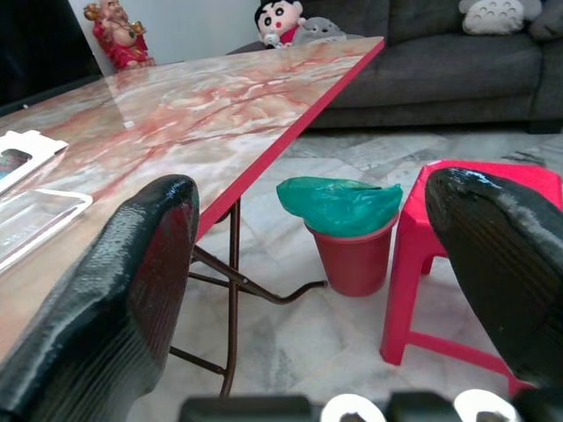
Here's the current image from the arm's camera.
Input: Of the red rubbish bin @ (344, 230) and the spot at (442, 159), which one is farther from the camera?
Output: the spot at (442, 159)
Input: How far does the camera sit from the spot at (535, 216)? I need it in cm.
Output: 6.4 centimeters
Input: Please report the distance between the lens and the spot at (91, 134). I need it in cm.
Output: 55.1 centimeters
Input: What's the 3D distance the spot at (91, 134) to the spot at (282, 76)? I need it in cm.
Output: 32.6 centimeters
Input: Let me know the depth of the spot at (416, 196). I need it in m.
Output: 0.715 meters
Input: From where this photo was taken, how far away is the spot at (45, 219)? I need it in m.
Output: 0.336 meters
